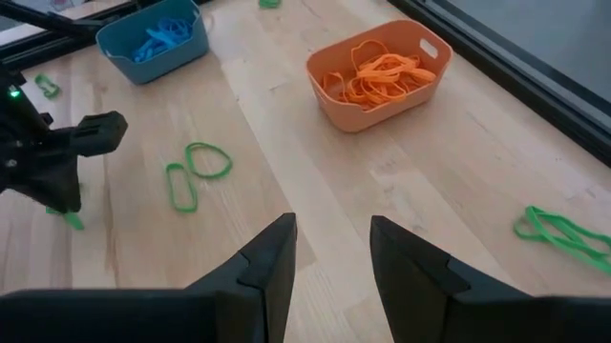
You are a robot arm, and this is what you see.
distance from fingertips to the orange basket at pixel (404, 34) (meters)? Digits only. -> 0.356
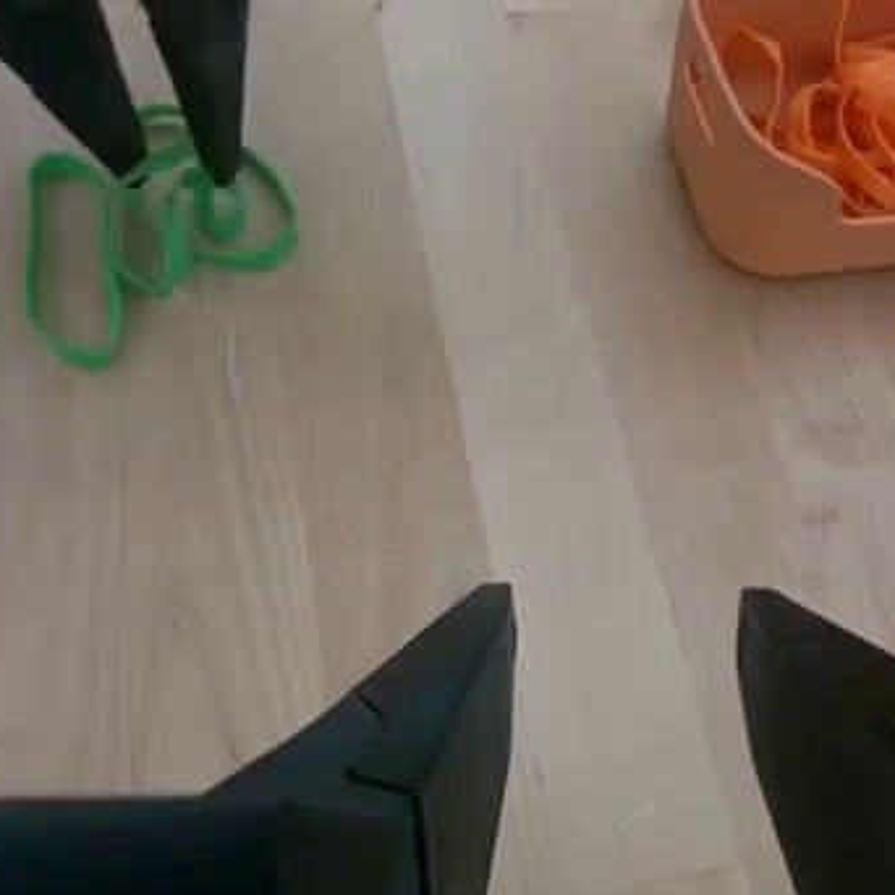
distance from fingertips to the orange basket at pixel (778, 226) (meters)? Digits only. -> 0.177
